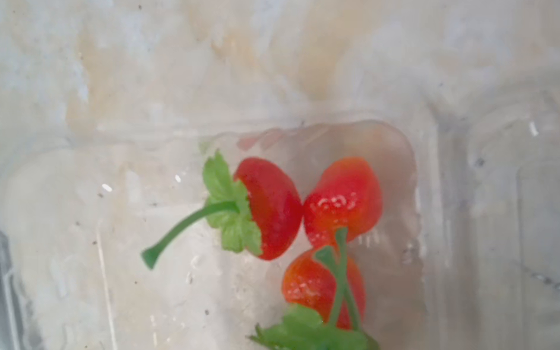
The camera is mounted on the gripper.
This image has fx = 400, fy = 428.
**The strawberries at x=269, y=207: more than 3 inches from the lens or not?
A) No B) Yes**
B

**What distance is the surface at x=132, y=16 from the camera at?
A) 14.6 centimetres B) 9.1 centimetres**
A

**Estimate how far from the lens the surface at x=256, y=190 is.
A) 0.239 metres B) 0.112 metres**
B

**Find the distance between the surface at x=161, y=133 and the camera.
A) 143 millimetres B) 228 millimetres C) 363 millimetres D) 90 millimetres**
A

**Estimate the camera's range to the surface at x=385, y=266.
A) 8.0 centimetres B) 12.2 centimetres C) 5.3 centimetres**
B

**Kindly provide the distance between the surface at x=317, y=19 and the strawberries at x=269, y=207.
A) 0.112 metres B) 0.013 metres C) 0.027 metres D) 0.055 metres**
D

